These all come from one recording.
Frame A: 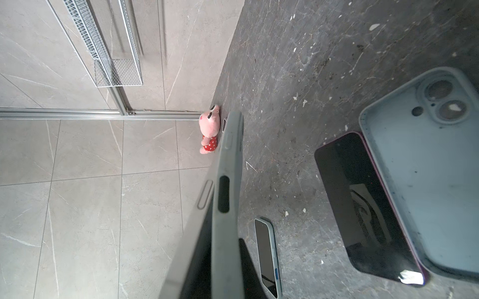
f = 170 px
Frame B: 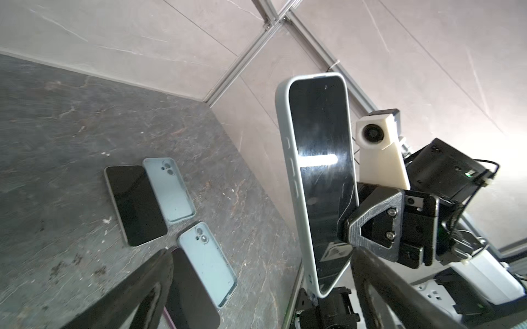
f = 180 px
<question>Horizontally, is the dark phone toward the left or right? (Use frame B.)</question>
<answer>left</answer>
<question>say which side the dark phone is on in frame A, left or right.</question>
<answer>right</answer>
